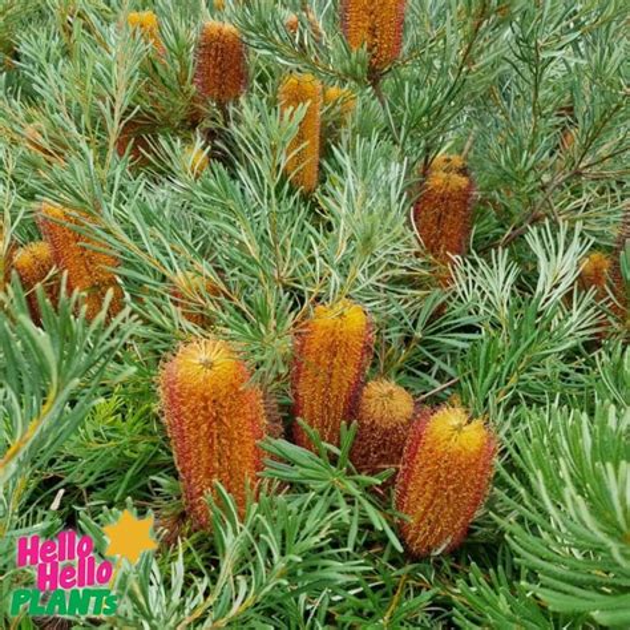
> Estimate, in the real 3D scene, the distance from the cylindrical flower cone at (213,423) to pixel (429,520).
About 7.5 inches.
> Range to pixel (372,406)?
About 39.3 inches.
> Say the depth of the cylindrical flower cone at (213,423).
About 36.2 inches.
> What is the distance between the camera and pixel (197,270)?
About 41.1 inches.
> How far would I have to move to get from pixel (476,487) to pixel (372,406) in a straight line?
About 4.4 inches.
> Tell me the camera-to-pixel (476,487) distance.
About 37.1 inches.
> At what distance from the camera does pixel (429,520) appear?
About 37.9 inches.
